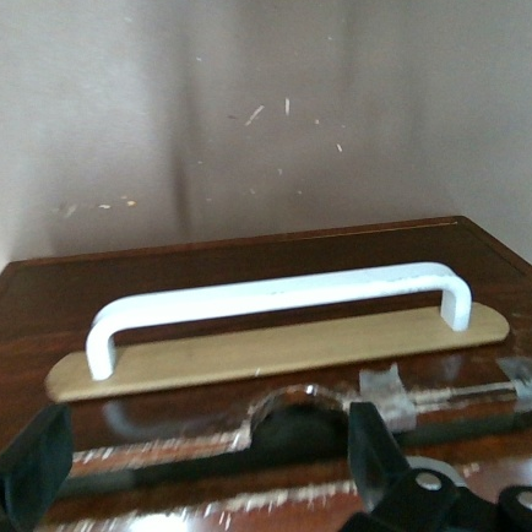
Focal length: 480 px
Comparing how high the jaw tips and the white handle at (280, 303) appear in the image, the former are lower.
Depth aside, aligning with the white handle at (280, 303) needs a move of 2.8 cm to the right and 3.3 cm up.
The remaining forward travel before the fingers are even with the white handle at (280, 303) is 4.0 cm.
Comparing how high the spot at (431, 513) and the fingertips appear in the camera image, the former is lower.
